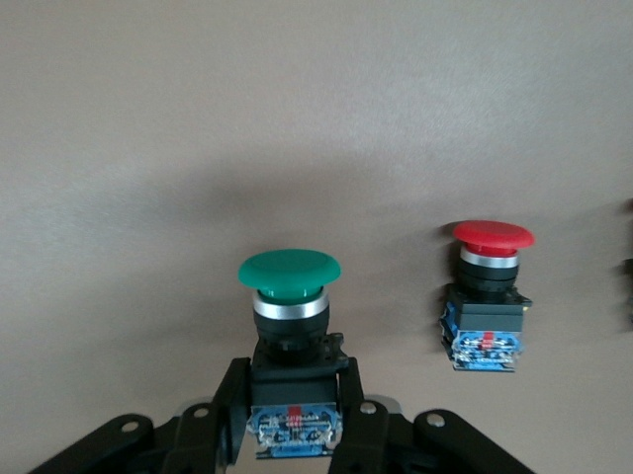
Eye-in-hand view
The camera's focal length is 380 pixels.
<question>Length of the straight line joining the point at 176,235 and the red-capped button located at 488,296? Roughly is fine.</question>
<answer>~0.17 m.</answer>
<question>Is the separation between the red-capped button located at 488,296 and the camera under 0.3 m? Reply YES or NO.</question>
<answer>YES.</answer>
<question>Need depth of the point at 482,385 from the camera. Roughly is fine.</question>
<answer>~0.23 m.</answer>
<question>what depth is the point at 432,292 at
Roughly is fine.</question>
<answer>~0.22 m.</answer>
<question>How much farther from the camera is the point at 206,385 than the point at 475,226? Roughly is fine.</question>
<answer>~0.04 m.</answer>
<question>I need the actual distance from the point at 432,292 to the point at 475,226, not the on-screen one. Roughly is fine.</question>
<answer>~0.05 m.</answer>
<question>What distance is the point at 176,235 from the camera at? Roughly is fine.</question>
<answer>~0.22 m.</answer>
